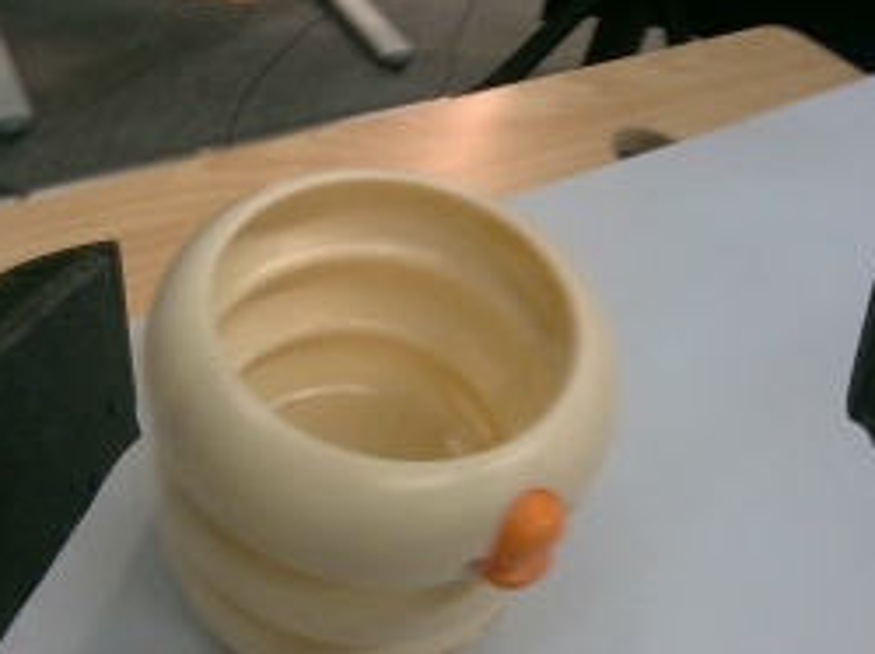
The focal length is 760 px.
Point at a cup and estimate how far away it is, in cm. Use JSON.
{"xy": [379, 351], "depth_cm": 22.0}
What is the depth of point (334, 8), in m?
1.69
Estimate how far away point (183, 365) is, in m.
0.14
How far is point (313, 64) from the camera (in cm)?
155.5
